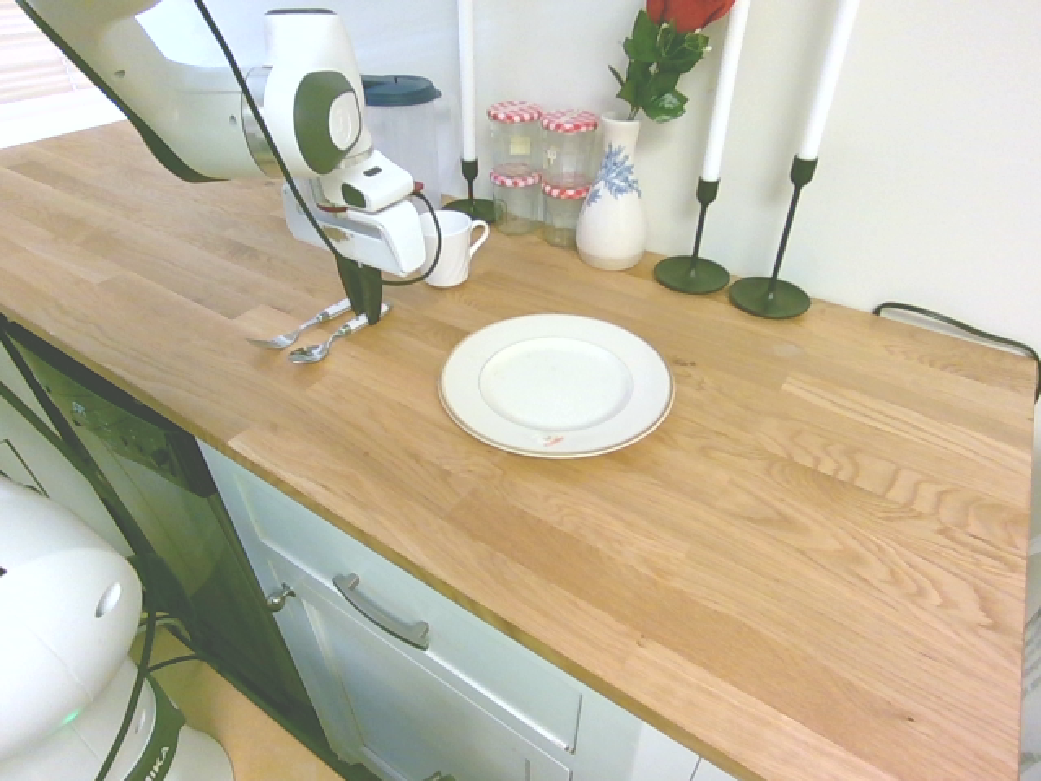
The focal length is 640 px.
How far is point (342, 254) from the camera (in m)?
0.761
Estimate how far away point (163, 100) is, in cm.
53.1
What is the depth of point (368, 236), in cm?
70.0
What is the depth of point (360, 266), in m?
0.752
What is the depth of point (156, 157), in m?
0.566
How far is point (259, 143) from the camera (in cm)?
54.7
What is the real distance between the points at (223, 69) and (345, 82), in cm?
10.2
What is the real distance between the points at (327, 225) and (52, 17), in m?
0.337
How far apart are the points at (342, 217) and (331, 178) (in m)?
0.065
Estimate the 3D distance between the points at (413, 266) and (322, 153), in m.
0.168
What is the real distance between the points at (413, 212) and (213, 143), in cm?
20.3
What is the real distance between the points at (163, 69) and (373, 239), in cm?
23.9
